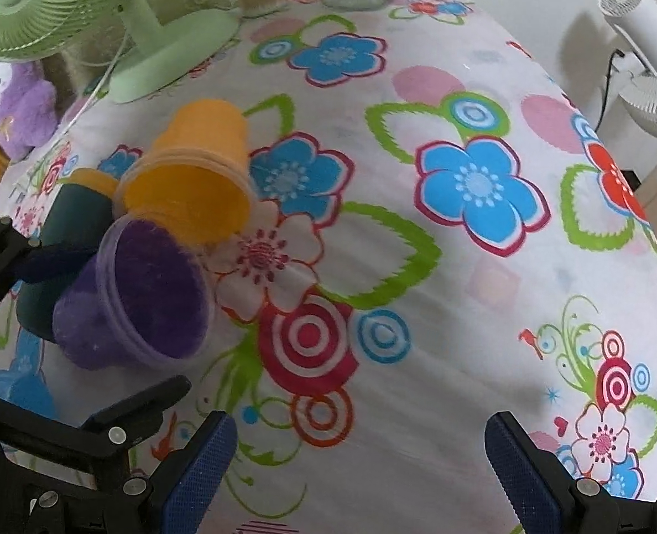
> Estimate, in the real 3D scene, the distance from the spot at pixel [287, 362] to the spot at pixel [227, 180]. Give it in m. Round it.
around 0.09 meters
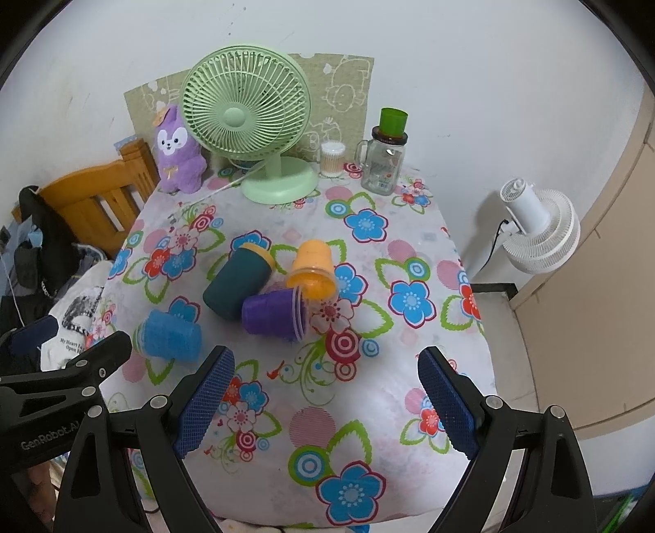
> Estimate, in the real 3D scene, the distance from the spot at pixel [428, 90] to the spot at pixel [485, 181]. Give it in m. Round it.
around 0.36 meters
